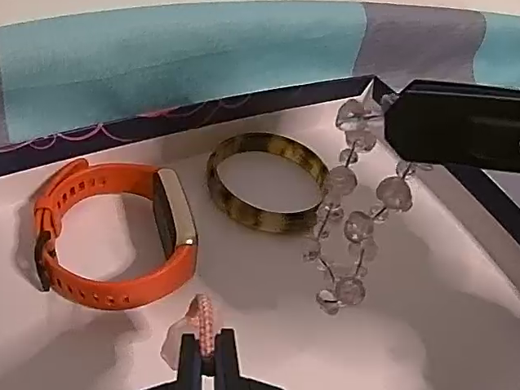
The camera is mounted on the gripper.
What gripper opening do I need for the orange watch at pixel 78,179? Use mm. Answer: 59
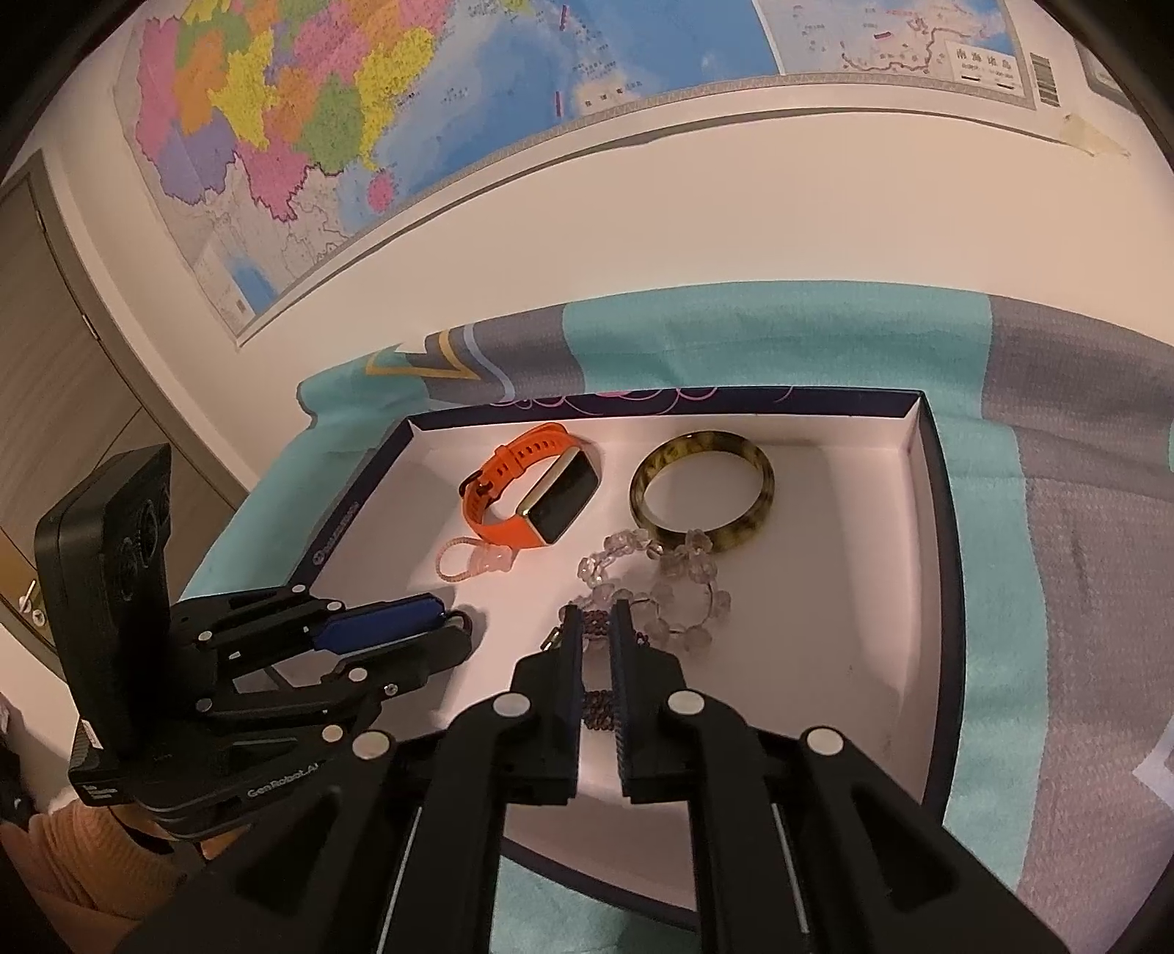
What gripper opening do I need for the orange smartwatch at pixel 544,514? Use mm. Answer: 62
